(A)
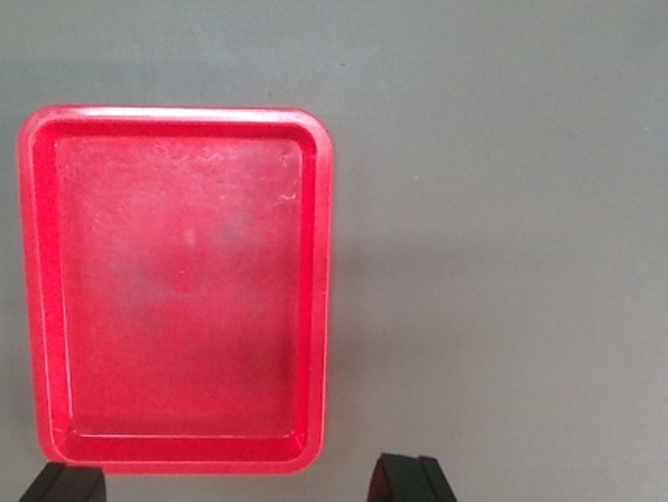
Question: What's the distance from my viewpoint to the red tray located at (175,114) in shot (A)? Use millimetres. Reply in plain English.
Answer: The depth is 506 mm.

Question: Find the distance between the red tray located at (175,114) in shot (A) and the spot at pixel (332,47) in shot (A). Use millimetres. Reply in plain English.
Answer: roughly 148 mm

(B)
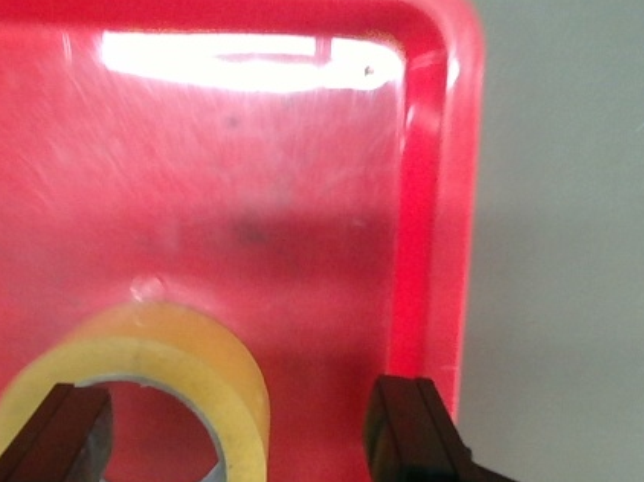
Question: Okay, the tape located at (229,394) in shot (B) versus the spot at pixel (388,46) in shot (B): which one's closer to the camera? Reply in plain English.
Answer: The tape located at (229,394) in shot (B), by the look of it.

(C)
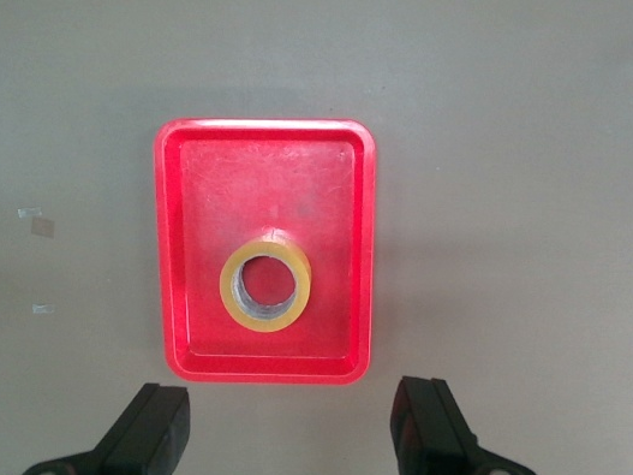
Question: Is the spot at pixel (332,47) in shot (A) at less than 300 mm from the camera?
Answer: No.

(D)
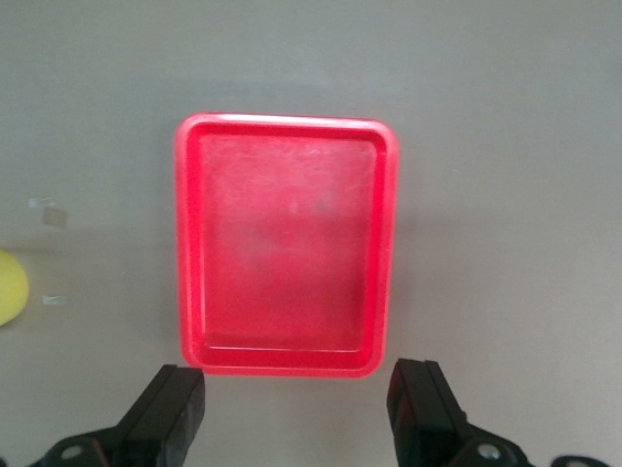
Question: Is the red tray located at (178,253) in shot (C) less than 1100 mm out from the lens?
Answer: Yes.

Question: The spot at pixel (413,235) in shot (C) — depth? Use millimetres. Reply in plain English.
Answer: Looks like 593 mm.

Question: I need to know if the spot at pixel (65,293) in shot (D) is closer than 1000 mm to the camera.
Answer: Yes.

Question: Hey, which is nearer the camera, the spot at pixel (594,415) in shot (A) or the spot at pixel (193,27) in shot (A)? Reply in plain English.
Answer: The spot at pixel (193,27) in shot (A) is nearer the lens.

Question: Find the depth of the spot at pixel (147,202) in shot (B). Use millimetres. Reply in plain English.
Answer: Close to 253 mm.

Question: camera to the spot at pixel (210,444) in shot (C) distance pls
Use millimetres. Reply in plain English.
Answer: About 655 mm.

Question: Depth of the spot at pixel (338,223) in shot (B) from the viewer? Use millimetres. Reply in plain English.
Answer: Maybe 257 mm.

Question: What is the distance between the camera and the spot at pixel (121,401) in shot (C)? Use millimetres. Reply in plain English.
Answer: Maybe 650 mm.

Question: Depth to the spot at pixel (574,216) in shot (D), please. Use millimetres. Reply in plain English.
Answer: The spot at pixel (574,216) in shot (D) sits about 547 mm away.

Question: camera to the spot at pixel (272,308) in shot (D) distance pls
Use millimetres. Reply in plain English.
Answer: Looks like 576 mm.

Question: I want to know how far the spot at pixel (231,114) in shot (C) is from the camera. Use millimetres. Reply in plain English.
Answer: Somewhere near 578 mm.

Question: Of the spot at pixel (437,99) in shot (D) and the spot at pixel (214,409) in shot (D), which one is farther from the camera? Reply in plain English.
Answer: My answer is the spot at pixel (214,409) in shot (D).

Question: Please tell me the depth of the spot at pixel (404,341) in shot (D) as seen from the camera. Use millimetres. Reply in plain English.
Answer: Estimated at 585 mm.

